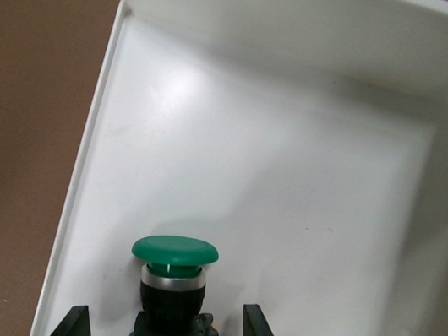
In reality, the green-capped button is three centimetres wide.
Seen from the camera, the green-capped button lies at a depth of thirteen centimetres.
